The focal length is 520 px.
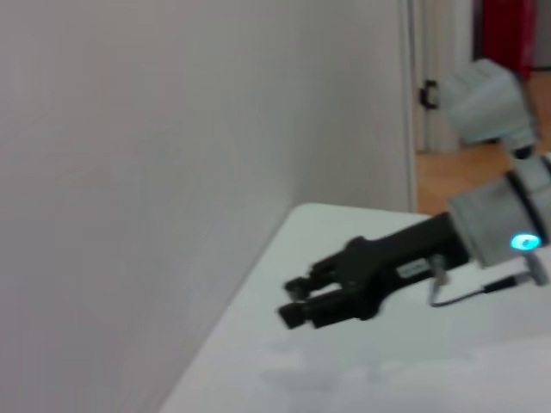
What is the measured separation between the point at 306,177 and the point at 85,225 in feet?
1.269

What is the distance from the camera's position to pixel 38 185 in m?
0.347

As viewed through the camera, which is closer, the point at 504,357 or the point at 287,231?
the point at 504,357

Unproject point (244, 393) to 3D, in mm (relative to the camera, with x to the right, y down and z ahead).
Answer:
(-24, 173, 494)

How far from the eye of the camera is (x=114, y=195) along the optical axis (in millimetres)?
407

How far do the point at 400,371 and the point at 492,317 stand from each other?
11.1 cm

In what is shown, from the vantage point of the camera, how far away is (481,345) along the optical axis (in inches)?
19.26

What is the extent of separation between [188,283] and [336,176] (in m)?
0.380

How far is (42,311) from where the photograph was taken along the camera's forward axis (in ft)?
1.178

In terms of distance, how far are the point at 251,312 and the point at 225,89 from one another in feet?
0.789

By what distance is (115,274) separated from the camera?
0.416 metres

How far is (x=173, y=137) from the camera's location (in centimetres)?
46.2

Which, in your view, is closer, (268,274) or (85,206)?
(85,206)

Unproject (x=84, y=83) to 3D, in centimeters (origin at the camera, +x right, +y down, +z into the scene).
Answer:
(-13.0, -8.9, 37.3)

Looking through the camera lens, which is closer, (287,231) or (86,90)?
(86,90)

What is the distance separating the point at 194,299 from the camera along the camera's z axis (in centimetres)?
51.5

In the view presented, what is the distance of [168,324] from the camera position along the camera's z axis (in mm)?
483

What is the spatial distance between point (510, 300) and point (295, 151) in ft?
1.005

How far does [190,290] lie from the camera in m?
0.508

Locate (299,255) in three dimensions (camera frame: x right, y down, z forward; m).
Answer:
(0.036, 0.057, 0.639)

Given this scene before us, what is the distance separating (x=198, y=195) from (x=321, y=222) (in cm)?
23.0
